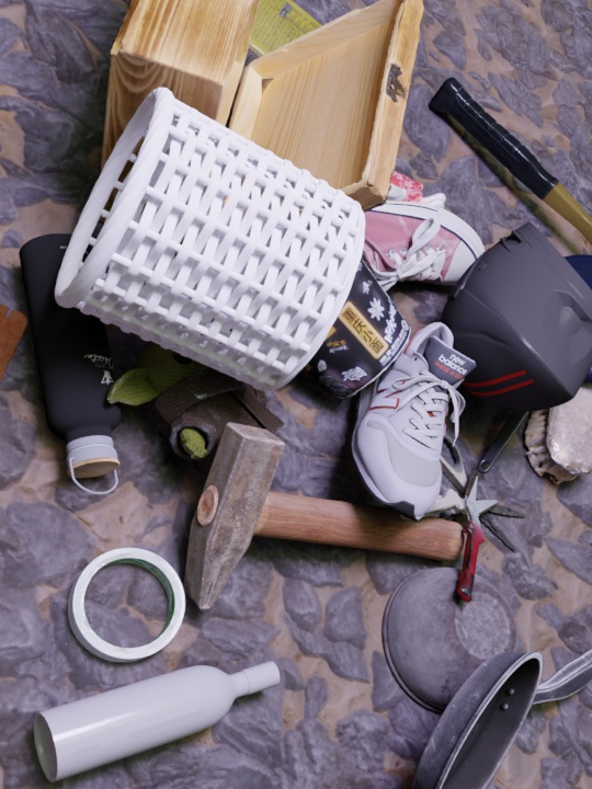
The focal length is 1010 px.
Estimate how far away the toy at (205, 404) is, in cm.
91.2
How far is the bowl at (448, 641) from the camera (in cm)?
98.1
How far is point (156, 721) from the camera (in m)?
0.779
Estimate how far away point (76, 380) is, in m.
0.840
